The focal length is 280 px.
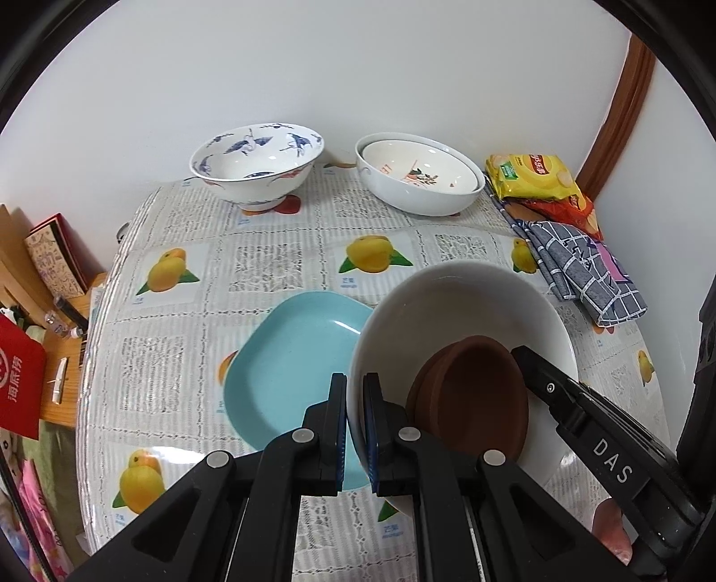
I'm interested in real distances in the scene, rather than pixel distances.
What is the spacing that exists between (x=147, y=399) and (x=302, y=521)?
175 millimetres

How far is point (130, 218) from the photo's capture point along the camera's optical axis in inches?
15.62

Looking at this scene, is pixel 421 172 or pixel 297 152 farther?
pixel 421 172

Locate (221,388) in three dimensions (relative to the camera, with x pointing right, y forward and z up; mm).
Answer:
(-115, 214, -67)

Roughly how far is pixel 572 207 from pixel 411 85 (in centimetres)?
37.4

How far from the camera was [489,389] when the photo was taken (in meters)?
0.12

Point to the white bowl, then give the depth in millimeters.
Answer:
[457,305], 135 millimeters

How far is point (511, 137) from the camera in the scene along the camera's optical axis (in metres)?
0.41

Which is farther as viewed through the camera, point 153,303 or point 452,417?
point 153,303

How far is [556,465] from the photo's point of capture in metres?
0.09

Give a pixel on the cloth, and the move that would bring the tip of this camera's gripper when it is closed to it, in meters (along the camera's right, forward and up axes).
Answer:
(577, 269), offset (0.307, 0.151, 0.093)

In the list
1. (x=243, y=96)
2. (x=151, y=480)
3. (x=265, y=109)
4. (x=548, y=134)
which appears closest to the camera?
(x=151, y=480)

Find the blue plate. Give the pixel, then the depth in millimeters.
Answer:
(290, 353), 225 millimeters

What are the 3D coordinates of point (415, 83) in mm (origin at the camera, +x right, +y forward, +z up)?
(98, 319, 363)

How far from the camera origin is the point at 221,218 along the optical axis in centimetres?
32.5

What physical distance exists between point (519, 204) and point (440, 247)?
0.840ft

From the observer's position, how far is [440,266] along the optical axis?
11.8cm

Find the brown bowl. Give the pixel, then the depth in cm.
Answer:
[474, 395], 12.3 cm

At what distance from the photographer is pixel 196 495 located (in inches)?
1.99

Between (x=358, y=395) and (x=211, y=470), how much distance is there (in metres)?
0.06

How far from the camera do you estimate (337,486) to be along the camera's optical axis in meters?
0.07
